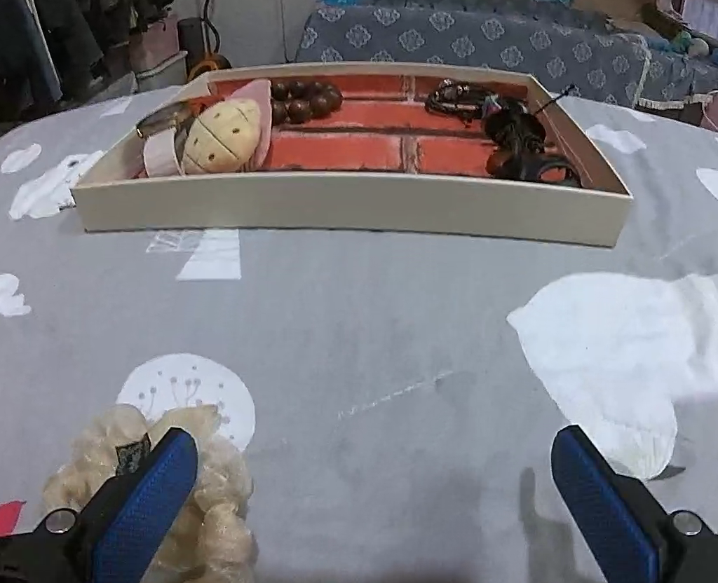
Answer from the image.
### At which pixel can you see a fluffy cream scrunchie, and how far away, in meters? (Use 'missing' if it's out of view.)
(202, 531), 0.097 meters

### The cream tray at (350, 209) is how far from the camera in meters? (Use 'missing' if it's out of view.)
0.221 meters, roughly.

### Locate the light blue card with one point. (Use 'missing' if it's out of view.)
missing

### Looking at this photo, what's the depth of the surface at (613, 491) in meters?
The depth is 0.072 meters.

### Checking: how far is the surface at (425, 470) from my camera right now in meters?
Roughly 0.133 meters.

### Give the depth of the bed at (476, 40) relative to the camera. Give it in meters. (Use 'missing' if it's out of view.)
Close to 1.276 meters.

